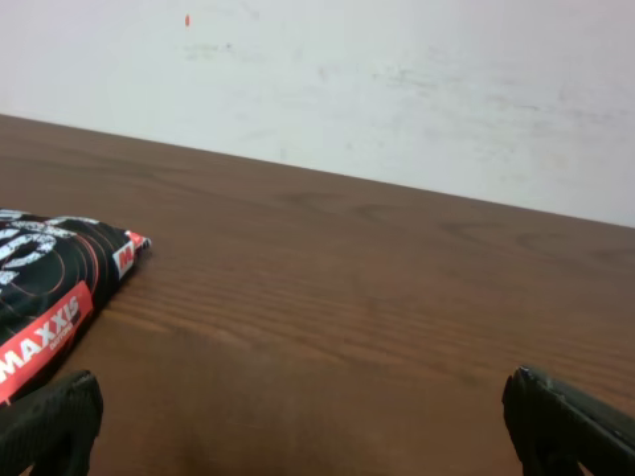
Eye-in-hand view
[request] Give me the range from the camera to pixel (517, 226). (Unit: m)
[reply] 0.574
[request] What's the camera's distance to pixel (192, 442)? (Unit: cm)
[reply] 24.9
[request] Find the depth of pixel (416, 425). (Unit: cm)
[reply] 28.8
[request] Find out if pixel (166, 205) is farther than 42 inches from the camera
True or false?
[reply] False
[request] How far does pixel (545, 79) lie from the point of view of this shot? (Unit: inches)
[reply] 21.3
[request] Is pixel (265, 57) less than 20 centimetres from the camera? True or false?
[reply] False
